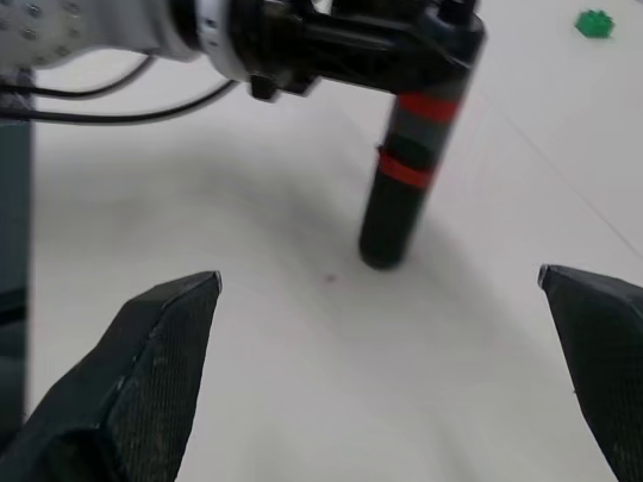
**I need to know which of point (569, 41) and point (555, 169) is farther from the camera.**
point (569, 41)

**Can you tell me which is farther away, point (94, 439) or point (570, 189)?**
point (570, 189)

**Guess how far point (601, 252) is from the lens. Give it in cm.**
33.3 cm

